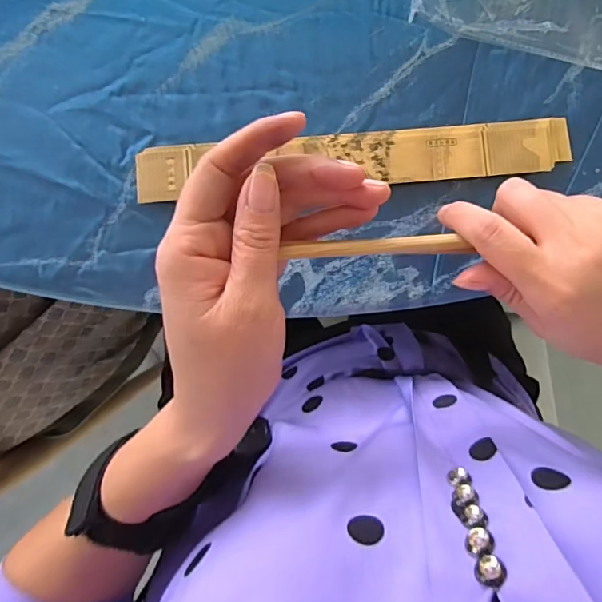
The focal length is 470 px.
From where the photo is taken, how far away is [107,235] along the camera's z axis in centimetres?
31.5

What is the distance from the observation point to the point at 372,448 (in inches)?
11.30

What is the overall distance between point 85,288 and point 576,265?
28.0cm

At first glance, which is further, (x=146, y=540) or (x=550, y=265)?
(x=146, y=540)

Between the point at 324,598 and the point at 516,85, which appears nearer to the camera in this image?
the point at 324,598

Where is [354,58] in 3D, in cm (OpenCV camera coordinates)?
(3.6, -16.5, 29.9)

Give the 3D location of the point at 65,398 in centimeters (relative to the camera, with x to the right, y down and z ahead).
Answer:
(-25.4, 10.0, 60.5)

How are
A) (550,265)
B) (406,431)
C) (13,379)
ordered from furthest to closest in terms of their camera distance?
(13,379) → (406,431) → (550,265)

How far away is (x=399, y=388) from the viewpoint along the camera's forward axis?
34.4 cm

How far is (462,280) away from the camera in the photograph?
0.216 m

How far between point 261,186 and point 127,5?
0.203 m

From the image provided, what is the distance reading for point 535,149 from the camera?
28.6 centimetres

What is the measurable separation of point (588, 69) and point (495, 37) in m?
0.071

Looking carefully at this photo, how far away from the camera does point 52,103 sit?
31.0 centimetres

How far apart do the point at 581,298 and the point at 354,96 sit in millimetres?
195

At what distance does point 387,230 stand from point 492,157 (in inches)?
3.37

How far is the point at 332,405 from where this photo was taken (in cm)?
35.4

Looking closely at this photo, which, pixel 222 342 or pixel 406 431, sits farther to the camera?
pixel 406 431

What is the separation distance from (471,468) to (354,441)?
0.270ft

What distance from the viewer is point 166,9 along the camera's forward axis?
30.3cm

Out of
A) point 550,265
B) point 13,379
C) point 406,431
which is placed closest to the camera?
point 550,265

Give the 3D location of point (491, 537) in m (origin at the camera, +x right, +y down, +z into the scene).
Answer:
(0.081, 0.097, 0.207)

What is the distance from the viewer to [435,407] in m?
0.309
